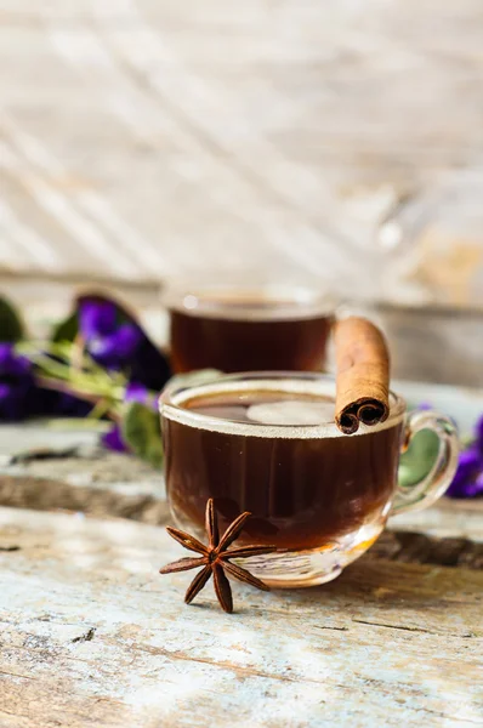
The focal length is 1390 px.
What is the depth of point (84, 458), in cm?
56.3
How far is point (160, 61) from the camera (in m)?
0.722
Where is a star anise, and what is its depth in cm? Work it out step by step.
Position in the image: (216, 558)
Endpoints: (170, 527), (263, 590)
Apparent size = √((263 − 170)² + (590 − 527)²) = 112 px
Actual size ≈ 3.3 cm
Depth = focal length × actual size / apparent size = 1390 × 3.3 / 112 = 41.0 cm
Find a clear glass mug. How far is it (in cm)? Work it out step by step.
Position in the image: (293, 470)
Endpoints: (164, 443), (438, 496)
Apparent size = √((438 − 164)² + (496 − 443)²) = 279 px
Actual size ≈ 8.2 cm
Depth = focal length × actual size / apparent size = 1390 × 8.2 / 279 = 40.9 cm
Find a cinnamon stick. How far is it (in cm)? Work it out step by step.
Position in the image: (361, 374)
Endpoints: (357, 430), (359, 318)
Apparent size = √((359 − 357)² + (430 − 318)²) = 112 px
Actual size ≈ 3.3 cm
Depth = focal length × actual size / apparent size = 1390 × 3.3 / 112 = 41.0 cm
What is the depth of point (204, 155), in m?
0.731
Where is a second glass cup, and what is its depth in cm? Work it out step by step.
Position in the image: (249, 328)
Endpoints: (170, 328), (330, 328)
Apparent size = 330 − 170 = 160 px
Actual size ≈ 6.7 cm
Depth = focal length × actual size / apparent size = 1390 × 6.7 / 160 = 58.2 cm
